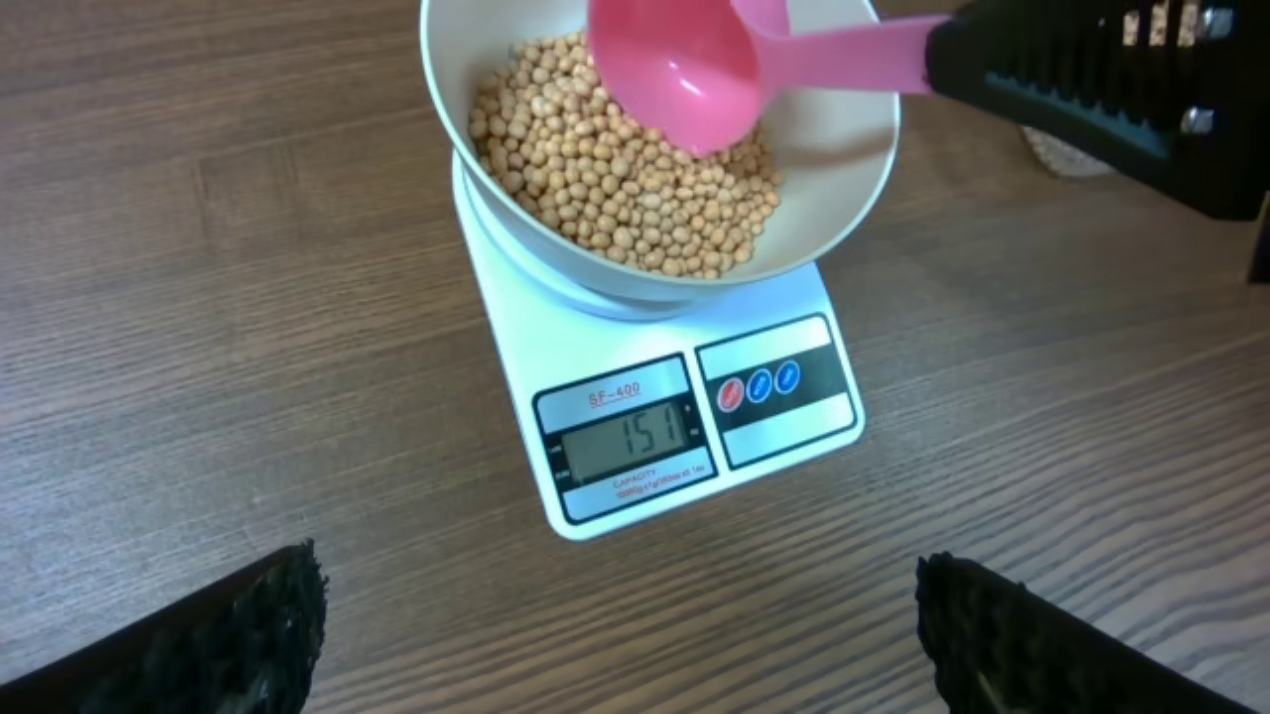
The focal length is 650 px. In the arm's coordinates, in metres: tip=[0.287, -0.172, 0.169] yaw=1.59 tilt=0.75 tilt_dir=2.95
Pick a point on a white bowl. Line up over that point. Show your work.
White bowl: pixel (836, 127)
Where the gripper would land: (546, 556)
Error right in the picture ≈ 0.101 m
Error up in the picture ≈ 0.167 m
Picture right, in the arm's axes = (cos(yaw), sin(yaw)) = (cos(1.59), sin(1.59)) = (-0.019, 1.000)
Picture up, in the arm's axes = (-sin(yaw), cos(yaw)) = (-1.000, -0.019)
Move = error right × picture right + error up × picture up = 0.101 × (-0.019, 1.000) + 0.167 × (-1.000, -0.019) = (-0.169, 0.098) m
New position = tip + move = (0.287, -0.172) + (-0.169, 0.098) = (0.118, -0.074) m
Length of the move = √((-0.169)² + 0.098²) = 0.195 m
Lined up before the move (within 0.02 m)? 0.195 ≥ 0.02, so no
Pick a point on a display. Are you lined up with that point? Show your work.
Display: pixel (628, 439)
Where the gripper would land: (546, 556)
Error right in the picture ≈ 0.030 m
Error up in the picture ≈ 0.047 m
Picture right, in the arm's axes = (cos(yaw), sin(yaw)) = (cos(1.59), sin(1.59)) = (-0.019, 1.000)
Picture up, in the arm's axes = (-sin(yaw), cos(yaw)) = (-1.000, -0.019)
Move = error right × picture right + error up × picture up = 0.030 × (-0.019, 1.000) + 0.047 × (-1.000, -0.019) = (-0.048, 0.029) m
New position = tip + move = (0.287, -0.172) + (-0.048, 0.029) = (0.239, -0.143) m
Length of the move = √((-0.048)² + 0.029²) = 0.056 m
Lined up (within 0.02 m)? 0.056 ≥ 0.02, so no
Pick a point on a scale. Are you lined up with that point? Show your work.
Scale: pixel (681, 397)
Where the gripper would land: (546, 556)
Error right in the picture ≈ 0.052 m
Error up in the picture ≈ 0.066 m
Picture right, in the arm's axes = (cos(yaw), sin(yaw)) = (cos(1.59), sin(1.59)) = (-0.019, 1.000)
Picture up, in the arm's axes = (-sin(yaw), cos(yaw)) = (-1.000, -0.019)
Move = error right × picture right + error up × picture up = 0.052 × (-0.019, 1.000) + 0.066 × (-1.000, -0.019) = (-0.067, 0.051) m
New position = tip + move = (0.287, -0.172) + (-0.067, 0.051) = (0.220, -0.121) m
Length of the move = √((-0.067)² + 0.051²) = 0.084 m
Lined up (within 0.02 m)? 0.084 ≥ 0.02, so no
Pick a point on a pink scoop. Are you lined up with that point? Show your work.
Pink scoop: pixel (699, 58)
Where the gripper would land: (546, 556)
Error right in the picture ≈ 0.040 m
Error up in the picture ≈ 0.177 m
Picture right, in the arm's axes = (cos(yaw), sin(yaw)) = (cos(1.59), sin(1.59)) = (-0.019, 1.000)
Picture up, in the arm's axes = (-sin(yaw), cos(yaw)) = (-1.000, -0.019)
Move = error right × picture right + error up × picture up = 0.040 × (-0.019, 1.000) + 0.177 × (-1.000, -0.019) = (-0.178, 0.037) m
New position = tip + move = (0.287, -0.172) + (-0.178, 0.037) = (0.109, -0.135) m
Length of the move = √((-0.178)² + 0.037²) = 0.182 m
Lined up (within 0.02 m)? 0.182 ≥ 0.02, so no
